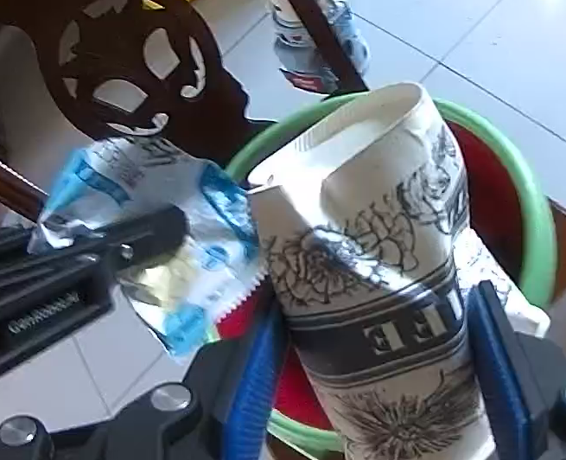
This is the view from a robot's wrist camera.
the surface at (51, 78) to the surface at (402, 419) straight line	46.1 centimeters
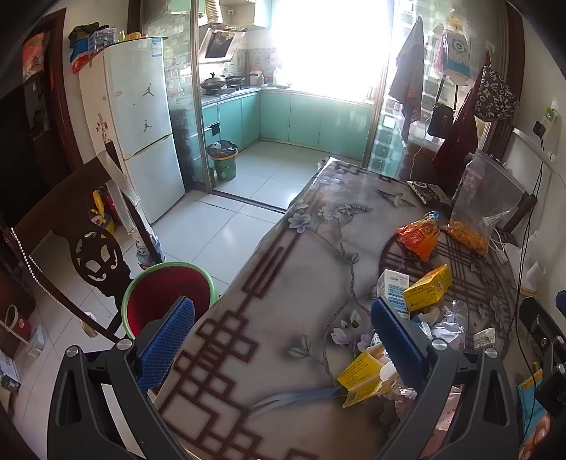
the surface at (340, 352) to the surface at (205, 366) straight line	20.4 centimeters
